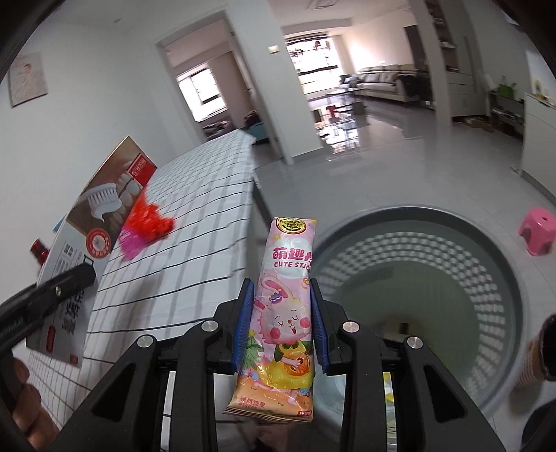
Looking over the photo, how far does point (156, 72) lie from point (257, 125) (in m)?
2.166

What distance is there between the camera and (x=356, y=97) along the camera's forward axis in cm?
427.6

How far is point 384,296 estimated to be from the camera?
31.9cm

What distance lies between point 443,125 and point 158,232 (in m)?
3.514

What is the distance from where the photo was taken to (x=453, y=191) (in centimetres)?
118.2

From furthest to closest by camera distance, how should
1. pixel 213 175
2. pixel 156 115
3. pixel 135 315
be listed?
pixel 156 115 → pixel 213 175 → pixel 135 315

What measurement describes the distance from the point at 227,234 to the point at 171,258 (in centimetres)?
9.4

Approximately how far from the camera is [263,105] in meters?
2.016

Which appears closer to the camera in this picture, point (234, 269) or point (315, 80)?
point (234, 269)

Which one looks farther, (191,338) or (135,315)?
(135,315)

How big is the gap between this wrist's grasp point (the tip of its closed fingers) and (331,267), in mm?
155

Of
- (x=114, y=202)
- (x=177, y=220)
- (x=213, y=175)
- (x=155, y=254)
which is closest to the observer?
(x=114, y=202)

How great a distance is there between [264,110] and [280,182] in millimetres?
886

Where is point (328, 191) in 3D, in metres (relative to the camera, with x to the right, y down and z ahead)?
(0.404, -0.371, 1.673)

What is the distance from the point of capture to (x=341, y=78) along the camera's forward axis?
4.970 meters

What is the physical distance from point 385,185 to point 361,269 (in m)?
1.474

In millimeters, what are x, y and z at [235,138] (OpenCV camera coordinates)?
(-175, -398, 787)

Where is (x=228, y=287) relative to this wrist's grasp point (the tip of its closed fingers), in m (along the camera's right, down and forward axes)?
(-0.051, 0.013, 0.074)

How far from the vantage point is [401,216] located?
0.237m

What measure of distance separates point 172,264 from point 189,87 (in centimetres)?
650.9

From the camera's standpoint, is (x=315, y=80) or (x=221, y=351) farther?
(x=315, y=80)

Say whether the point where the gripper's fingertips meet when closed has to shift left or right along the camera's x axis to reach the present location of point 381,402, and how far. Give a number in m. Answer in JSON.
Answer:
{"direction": "right", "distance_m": 0.028}

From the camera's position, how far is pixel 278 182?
2.079m

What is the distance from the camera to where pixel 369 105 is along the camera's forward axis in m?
3.718

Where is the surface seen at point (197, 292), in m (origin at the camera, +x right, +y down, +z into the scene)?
(-0.087, 0.059, 0.211)

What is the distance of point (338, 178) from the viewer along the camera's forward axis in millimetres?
1772

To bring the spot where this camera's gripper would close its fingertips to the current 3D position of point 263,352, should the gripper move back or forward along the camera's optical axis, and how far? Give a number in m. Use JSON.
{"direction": "back", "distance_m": 0.041}
